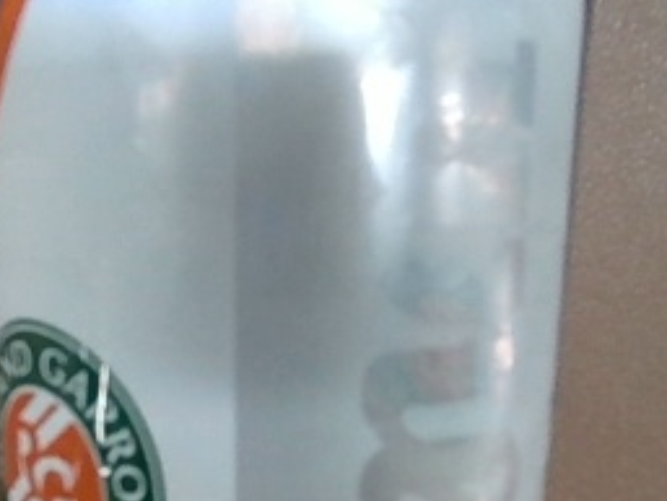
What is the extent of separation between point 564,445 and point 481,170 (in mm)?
92

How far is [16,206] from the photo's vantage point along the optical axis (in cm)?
9.0

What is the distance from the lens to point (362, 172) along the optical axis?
0.087 meters

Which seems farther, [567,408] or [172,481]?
[567,408]

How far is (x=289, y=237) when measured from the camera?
8.6 centimetres

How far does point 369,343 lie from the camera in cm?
8.8

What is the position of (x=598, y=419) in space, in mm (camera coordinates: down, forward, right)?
(29, 169, 45)

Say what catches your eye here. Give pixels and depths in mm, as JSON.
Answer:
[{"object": "can", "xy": [286, 333], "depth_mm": 87}]

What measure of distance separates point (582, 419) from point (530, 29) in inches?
3.70

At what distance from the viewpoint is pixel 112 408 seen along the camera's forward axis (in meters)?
0.089

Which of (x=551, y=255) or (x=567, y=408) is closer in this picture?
(x=551, y=255)

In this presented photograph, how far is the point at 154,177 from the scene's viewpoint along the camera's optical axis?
0.086 metres

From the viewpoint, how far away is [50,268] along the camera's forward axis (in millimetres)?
89

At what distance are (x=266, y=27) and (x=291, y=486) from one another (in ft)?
0.129

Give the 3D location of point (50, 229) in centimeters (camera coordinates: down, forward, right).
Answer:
(-0.2, 8.8, -2.5)

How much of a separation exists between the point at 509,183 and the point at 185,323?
3.2 centimetres

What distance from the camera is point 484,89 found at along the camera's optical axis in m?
0.090
